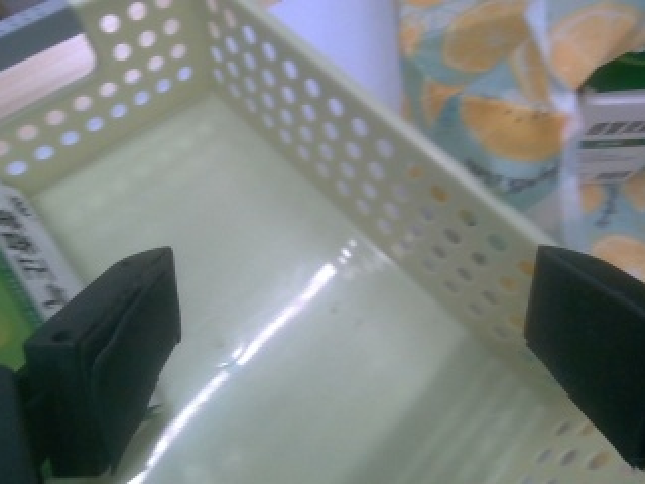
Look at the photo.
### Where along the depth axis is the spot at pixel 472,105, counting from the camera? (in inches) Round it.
Estimated at 8 in.

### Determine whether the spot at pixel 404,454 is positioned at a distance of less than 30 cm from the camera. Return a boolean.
true

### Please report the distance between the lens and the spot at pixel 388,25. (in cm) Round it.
Around 33 cm.

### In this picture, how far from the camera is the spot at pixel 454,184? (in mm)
171 mm, roughly.

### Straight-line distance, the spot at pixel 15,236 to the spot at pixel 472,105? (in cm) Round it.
I get 22 cm.

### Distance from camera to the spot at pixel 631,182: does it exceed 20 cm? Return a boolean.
true

